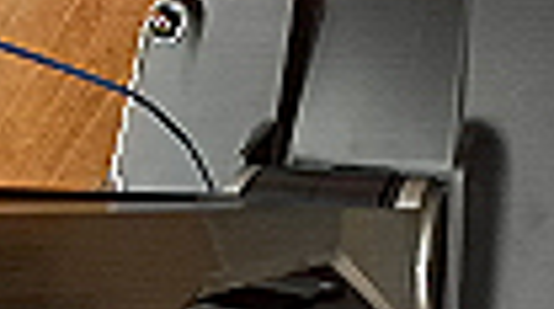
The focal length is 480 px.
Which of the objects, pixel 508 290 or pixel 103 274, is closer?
pixel 103 274

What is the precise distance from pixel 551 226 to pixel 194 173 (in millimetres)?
363

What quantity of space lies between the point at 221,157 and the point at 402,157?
0.198m

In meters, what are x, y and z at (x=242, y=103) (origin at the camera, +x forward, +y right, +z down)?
(0.535, -0.037, -0.056)

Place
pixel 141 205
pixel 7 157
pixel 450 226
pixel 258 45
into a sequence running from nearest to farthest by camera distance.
pixel 141 205, pixel 450 226, pixel 258 45, pixel 7 157

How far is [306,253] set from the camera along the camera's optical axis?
0.746 feet

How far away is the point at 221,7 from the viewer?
0.584m

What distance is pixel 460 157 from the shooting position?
0.394 meters

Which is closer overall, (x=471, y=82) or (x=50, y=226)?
(x=50, y=226)

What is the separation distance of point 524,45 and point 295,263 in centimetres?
29.9

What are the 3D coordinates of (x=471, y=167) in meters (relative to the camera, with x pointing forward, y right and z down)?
(0.383, 0.159, 0.011)

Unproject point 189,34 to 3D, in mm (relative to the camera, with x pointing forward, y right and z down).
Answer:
(596, -106, -146)

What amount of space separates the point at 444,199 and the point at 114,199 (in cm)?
24.2

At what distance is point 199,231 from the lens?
178 millimetres

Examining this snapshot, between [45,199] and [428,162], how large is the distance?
347 mm

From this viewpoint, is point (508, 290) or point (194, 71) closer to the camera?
point (508, 290)

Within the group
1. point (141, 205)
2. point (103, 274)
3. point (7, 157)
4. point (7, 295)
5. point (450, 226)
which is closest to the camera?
point (7, 295)

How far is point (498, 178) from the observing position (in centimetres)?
37.4

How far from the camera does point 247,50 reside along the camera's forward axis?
54.7 cm

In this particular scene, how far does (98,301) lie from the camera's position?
0.141 metres

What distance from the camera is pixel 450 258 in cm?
34.9

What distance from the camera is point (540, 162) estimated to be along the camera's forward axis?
14.41 inches

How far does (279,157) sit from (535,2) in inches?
11.10
